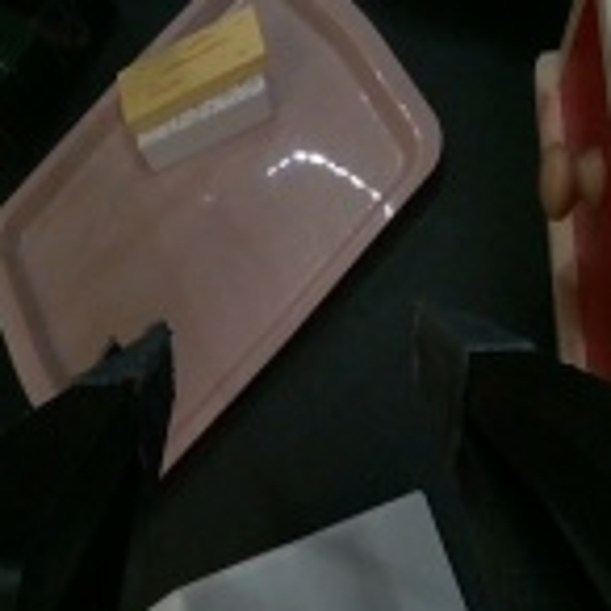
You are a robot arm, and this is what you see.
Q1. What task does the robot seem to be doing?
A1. It may be picking up or placing objects around the tray, but one image doesn't make the exact task clear.

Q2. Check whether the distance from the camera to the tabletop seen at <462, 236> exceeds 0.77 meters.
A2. No

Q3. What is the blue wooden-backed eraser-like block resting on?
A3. The block isn't blue; it's yellow-brown and white, and it's on the pink tray.

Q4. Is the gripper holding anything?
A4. No, its jaws are open with nothing held between them.

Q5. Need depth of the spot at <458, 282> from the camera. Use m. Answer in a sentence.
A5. The depth of the spot at <458, 282> is 0.306 meters.

